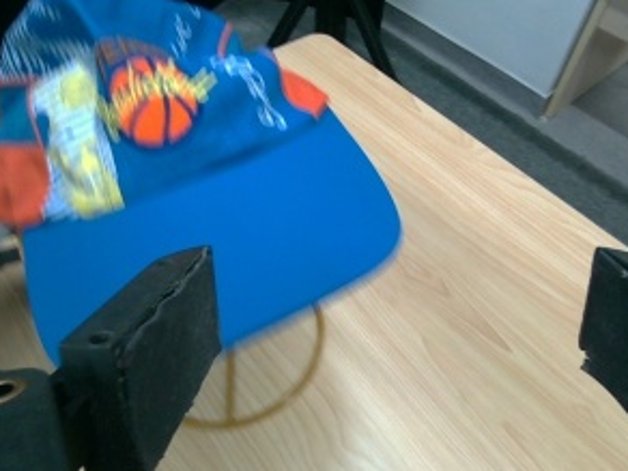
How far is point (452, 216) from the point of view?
0.477 metres

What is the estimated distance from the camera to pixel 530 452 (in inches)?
13.34

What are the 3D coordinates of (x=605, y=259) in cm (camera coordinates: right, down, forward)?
(5.5, 0.4, 8.3)

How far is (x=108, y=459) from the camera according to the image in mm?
69

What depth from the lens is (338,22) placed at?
5.037 feet

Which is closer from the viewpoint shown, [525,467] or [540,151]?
[525,467]

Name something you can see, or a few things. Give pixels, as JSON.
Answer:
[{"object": "cap", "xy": [194, 186]}]

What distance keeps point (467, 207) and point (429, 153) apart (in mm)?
86

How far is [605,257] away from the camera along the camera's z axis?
0.083 meters

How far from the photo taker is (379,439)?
1.141 feet

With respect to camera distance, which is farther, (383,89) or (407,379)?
(383,89)

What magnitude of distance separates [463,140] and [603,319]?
49.6 centimetres

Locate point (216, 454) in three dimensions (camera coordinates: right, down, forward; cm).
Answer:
(-7.0, 16.0, 34.5)

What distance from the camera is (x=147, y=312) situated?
0.238 feet

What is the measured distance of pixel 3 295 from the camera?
0.425m

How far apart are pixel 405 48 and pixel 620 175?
0.877 meters

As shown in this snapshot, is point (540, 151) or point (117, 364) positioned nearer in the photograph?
point (117, 364)

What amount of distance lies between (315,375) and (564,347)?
0.219m
